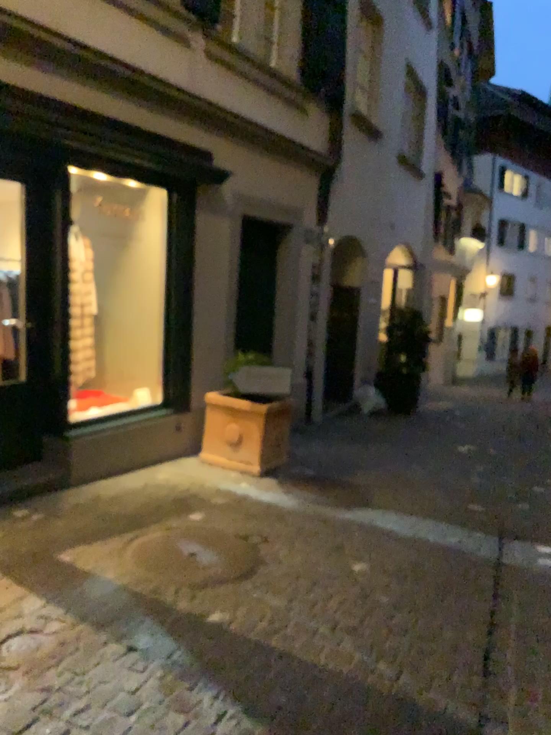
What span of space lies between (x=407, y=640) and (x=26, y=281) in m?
3.08

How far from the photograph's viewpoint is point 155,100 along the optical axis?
4.40 meters

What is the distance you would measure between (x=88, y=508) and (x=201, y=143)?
289cm

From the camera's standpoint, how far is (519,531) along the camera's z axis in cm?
402

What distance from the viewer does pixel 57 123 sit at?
12.1ft

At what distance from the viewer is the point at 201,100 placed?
4746 millimetres

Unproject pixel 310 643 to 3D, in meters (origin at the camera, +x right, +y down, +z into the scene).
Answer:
(0.14, 1.13, 2.45)

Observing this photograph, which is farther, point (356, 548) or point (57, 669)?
point (356, 548)

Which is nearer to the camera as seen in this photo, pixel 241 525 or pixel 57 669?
pixel 57 669

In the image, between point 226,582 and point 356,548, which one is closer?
point 226,582

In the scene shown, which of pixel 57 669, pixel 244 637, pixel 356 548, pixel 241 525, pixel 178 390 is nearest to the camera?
pixel 57 669

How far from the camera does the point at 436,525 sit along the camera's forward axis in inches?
158

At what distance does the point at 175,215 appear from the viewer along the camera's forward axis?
15.3 ft

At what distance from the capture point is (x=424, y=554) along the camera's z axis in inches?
137

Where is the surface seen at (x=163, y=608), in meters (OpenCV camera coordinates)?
(-0.47, 1.06, 2.61)

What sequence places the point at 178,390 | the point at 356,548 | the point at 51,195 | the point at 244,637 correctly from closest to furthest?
the point at 244,637 → the point at 356,548 → the point at 51,195 → the point at 178,390

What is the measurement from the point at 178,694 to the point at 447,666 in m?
1.05

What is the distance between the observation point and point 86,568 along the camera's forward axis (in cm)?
292

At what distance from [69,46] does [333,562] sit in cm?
340

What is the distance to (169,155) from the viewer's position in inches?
176

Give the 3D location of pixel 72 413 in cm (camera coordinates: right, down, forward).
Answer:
(-145, 39, 441)

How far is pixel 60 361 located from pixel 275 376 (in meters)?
1.67

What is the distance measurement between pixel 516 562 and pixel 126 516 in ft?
7.47
